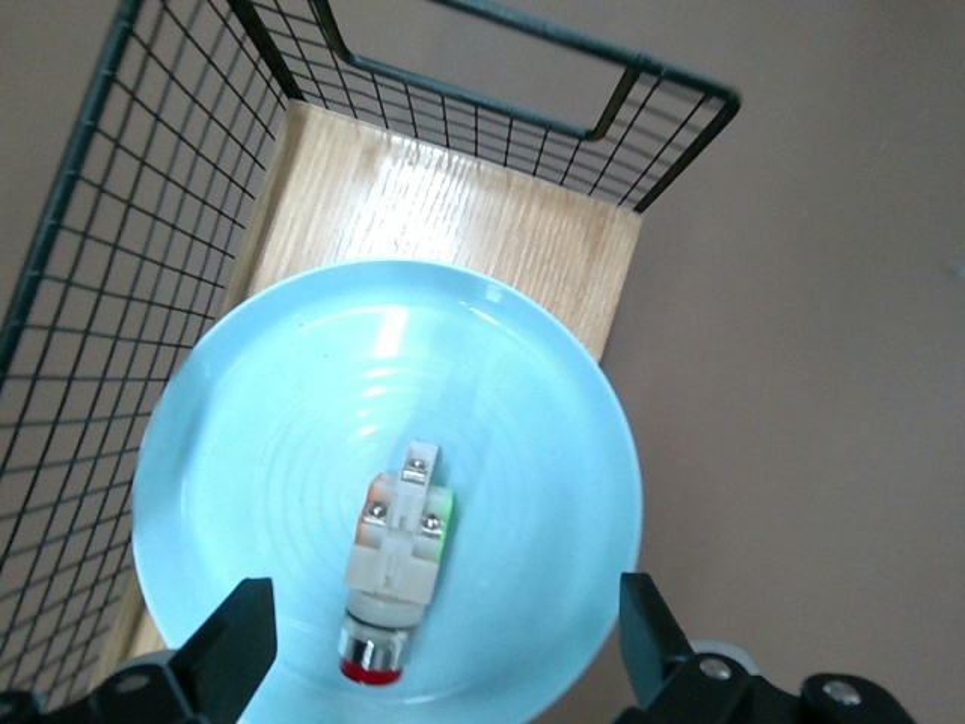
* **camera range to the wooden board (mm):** 240
